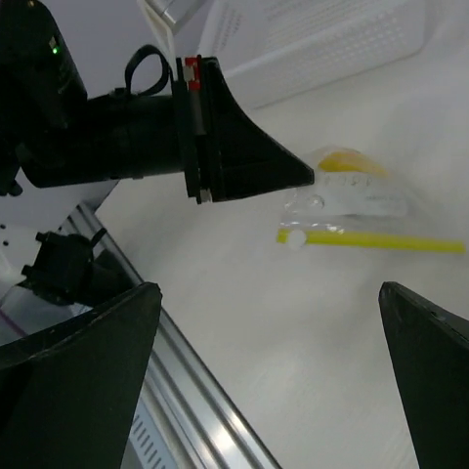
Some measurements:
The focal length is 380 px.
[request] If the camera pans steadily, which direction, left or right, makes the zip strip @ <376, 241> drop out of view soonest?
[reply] Left
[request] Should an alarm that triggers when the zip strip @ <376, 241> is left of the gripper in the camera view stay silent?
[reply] Yes
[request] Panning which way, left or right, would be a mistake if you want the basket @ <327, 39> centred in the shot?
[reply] Left
